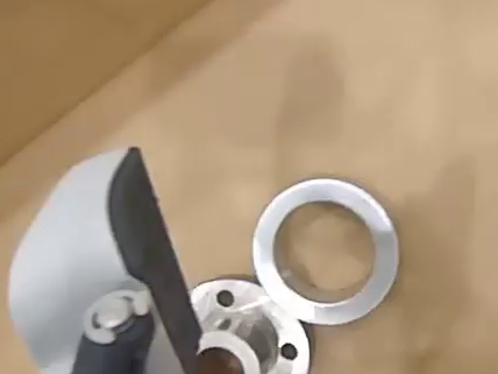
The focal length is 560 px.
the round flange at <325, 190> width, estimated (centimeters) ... 5.2
